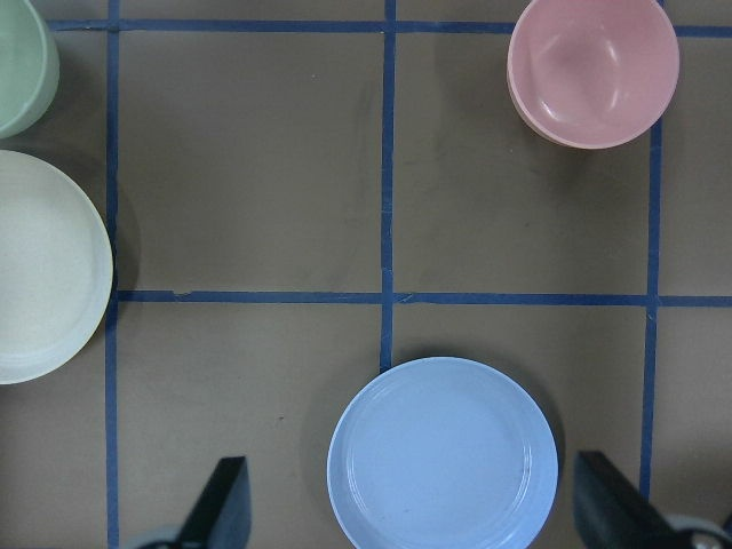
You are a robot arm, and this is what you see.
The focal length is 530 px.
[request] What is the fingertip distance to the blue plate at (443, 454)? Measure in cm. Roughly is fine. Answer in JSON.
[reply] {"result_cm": 34}
